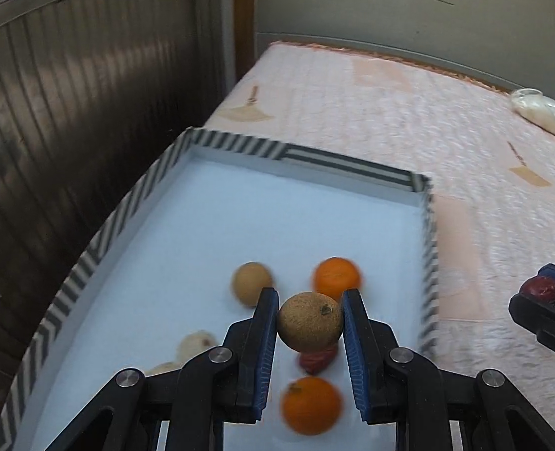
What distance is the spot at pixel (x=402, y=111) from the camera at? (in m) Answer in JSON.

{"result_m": 0.383}

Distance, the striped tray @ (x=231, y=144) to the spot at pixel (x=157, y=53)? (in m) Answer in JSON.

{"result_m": 0.303}

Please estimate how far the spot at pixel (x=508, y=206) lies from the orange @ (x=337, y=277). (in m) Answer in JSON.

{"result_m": 0.234}

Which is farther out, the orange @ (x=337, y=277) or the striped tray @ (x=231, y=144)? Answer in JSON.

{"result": "striped tray"}

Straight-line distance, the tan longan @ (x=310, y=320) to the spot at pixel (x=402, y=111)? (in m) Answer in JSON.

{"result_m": 0.378}

